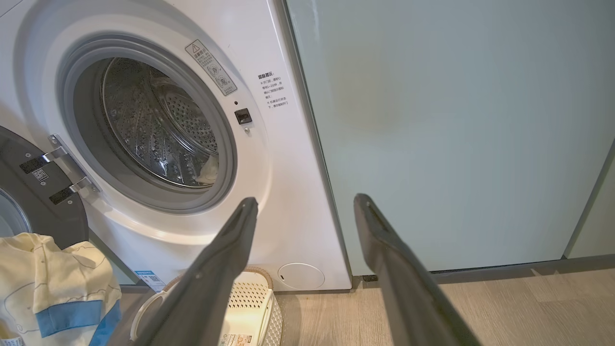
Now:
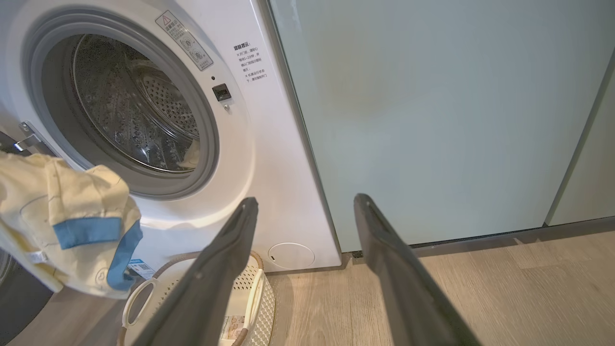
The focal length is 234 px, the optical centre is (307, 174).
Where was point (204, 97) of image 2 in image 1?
[226, 120]
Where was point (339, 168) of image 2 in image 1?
[354, 193]
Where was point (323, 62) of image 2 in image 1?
[343, 92]
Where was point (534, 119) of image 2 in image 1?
[553, 152]
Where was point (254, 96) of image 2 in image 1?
[274, 121]
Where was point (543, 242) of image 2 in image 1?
[561, 275]
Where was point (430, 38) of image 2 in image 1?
[449, 72]
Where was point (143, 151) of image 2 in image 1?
[161, 164]
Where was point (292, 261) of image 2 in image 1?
[302, 281]
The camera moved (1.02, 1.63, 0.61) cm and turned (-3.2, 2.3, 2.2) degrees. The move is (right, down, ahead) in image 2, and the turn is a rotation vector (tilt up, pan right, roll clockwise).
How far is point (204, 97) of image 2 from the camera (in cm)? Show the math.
Match in image 1: (226, 120)
Lens distortion: small
Without the rotation = (226, 120) rotated by (3.2, -2.3, -2.2) degrees = (212, 109)
Disparity in y = 109 - 97 = 12 px
Pixels from centre = 109 - 174 = -65 px
Depth = (focal length * move down - pixels from centre * move ahead) / disparity = (234 * 1.63 - (-65) * 0.61) / 12 = (381.42 - (-39.65)) / 12 = 421.07 / 12 = 35.1 cm
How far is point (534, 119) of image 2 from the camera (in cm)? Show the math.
Match in image 1: (553, 152)
Lens distortion: too large to triangulate
Depth ~ 33.1 cm
